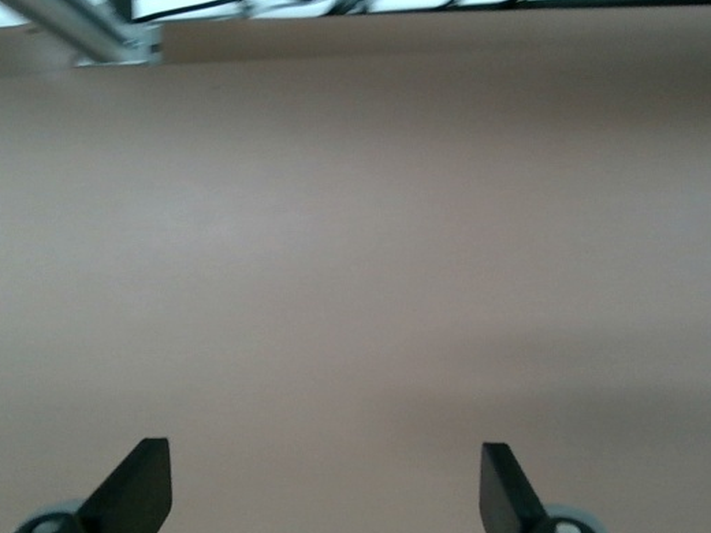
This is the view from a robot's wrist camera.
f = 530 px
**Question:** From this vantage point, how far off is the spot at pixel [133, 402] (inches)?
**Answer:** 21.2

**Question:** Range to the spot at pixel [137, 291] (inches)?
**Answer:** 21.2

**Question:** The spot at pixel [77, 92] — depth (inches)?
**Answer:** 21.5

